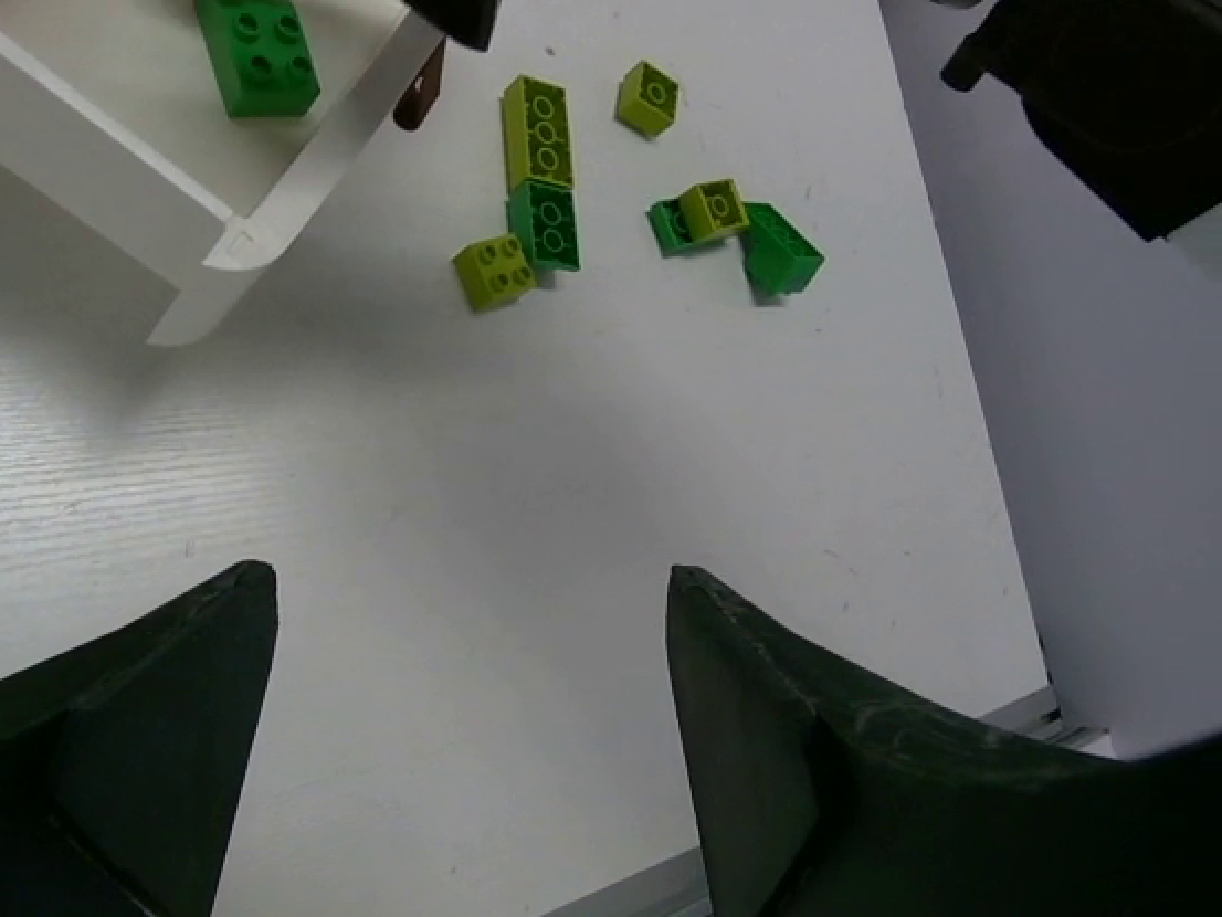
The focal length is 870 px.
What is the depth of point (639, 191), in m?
0.55
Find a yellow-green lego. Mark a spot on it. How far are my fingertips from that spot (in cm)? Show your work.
Where the fingertips would meet: at (467, 583), depth ≈ 14.9 cm
Yellow-green lego: at (531, 102), depth ≈ 49.2 cm
Forward = object depth - fingertip depth = 49.2 - 14.9 = 34.3 cm
Right of the fingertips ≈ 2.4 cm
Down from the fingertips ≈ -23.5 cm
Straight-line distance = √(forward² + right² + down²) = √(34.3² + 2.4² + (-23.5)²) = 41.6 cm
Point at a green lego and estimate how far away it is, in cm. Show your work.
Pixel: (257, 45)
Edges: (212, 65), (303, 38)
Size in pixels = √((303 - 212)² + (65 - 38)²) = 95 px
True size ≈ 3.5 cm
Depth = focal length × true size / size in pixels = 870 × 3.5 / 95 = 32.1 cm
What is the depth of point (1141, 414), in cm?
67.8
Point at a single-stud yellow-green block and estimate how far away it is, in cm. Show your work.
Pixel: (493, 268)
Edges: (462, 285), (526, 260)
Size in pixels = √((526 - 462)² + (285 - 260)²) = 69 px
True size ≈ 3.7 cm
Depth = focal length × true size / size in pixels = 870 × 3.7 / 69 = 46.7 cm
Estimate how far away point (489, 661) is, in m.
0.43
